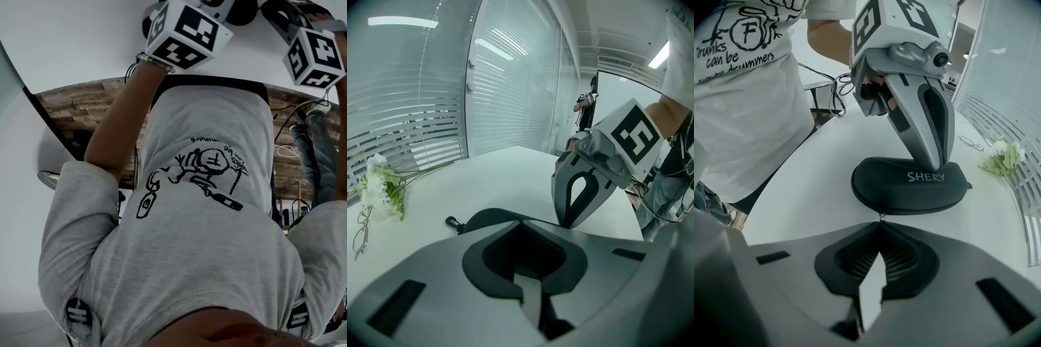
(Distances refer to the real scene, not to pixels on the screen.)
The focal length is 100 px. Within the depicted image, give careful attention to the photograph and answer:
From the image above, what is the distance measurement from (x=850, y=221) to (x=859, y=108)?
0.362 m

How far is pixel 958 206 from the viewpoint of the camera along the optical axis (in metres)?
0.128

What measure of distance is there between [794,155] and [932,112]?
0.835 feet

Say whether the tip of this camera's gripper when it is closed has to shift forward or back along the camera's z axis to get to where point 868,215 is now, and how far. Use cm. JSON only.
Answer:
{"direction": "forward", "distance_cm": 2.2}

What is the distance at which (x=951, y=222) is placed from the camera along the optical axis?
0.115 m

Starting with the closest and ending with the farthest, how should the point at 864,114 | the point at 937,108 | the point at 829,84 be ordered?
the point at 937,108 → the point at 864,114 → the point at 829,84

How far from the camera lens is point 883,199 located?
0.096 metres

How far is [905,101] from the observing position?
0.070 meters

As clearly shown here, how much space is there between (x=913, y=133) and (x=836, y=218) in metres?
0.132

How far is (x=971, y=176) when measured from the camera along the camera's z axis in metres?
0.163

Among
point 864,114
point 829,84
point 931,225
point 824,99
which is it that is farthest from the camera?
point 824,99

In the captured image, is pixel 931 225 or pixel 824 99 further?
pixel 824 99

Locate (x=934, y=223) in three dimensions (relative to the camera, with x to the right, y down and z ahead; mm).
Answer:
(91, 71, 117)

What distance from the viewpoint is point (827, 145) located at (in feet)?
0.693

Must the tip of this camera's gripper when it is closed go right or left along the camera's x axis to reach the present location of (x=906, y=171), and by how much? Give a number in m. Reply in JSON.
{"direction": "right", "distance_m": 0.036}

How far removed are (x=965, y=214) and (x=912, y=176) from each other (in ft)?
0.445

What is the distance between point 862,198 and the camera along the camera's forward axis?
10.6 cm

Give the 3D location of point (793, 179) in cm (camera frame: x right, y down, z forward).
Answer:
(-12.9, 1.0, 16.2)

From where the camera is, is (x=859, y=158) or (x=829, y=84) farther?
(x=829, y=84)

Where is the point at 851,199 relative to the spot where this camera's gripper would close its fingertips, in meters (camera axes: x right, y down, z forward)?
(-0.026, -0.015, 0.036)

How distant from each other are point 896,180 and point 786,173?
19.6 cm

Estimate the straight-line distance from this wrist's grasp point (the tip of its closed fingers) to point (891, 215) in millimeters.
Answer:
33

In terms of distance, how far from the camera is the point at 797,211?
13.1cm

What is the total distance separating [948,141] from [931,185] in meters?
0.052

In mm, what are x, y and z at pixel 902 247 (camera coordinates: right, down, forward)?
(24, 55, 63)

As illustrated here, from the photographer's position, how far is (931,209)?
3.72 inches

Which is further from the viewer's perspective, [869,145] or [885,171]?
[869,145]
